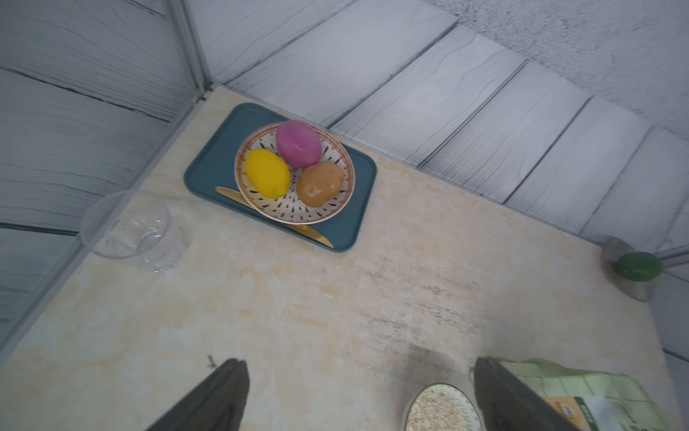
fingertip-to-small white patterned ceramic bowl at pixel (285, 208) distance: 34.8 cm
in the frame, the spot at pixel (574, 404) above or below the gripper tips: below
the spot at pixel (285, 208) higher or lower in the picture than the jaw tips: higher
